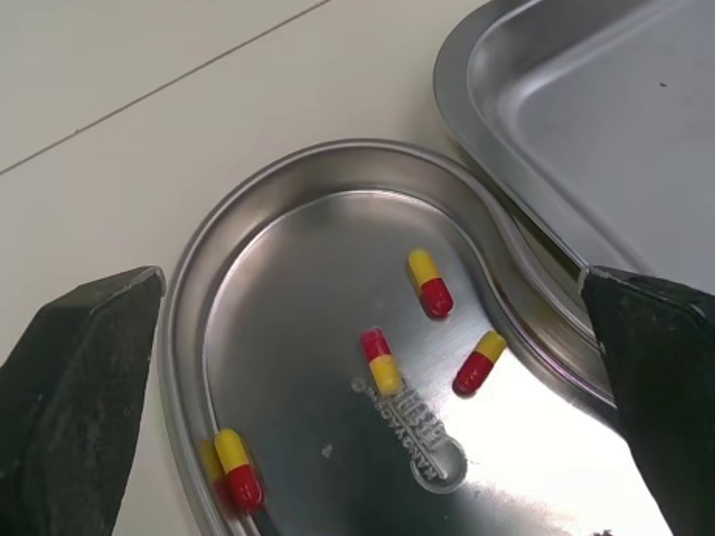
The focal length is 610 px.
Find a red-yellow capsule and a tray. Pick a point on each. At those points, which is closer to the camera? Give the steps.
Red-yellow capsule: at (425, 275), depth ≈ 19.2 cm
Tray: at (633, 92), depth ≈ 22.0 cm
Compare the depths: 19.2 < 22.0
Closer: red-yellow capsule
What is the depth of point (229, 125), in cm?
24.7
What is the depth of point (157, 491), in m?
0.176
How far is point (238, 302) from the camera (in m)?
0.199
